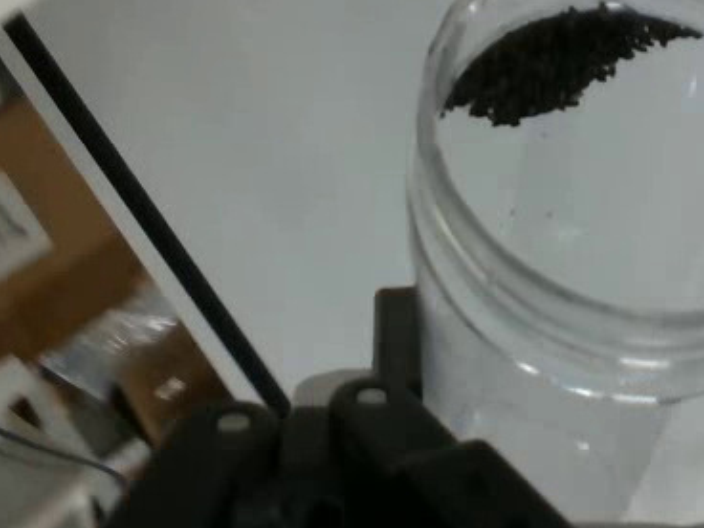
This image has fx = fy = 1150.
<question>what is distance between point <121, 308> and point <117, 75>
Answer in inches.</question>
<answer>12.4 inches</answer>
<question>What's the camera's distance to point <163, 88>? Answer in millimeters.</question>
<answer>1037 millimeters</answer>
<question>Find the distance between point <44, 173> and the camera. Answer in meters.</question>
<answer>1.248 meters</answer>
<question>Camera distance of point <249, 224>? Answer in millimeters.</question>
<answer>1046 millimeters</answer>
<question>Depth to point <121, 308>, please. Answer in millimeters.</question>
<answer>1264 millimeters</answer>
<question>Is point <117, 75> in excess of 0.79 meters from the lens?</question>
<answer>yes</answer>
